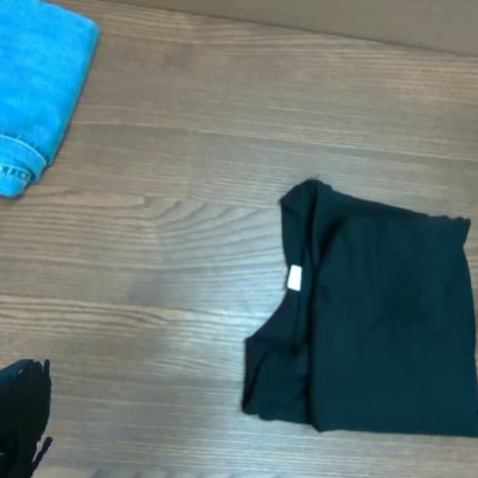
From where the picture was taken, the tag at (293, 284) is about 51.2 cm away.
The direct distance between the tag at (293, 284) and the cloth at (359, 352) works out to 10.1 cm.
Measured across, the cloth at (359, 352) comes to 21.3 cm.
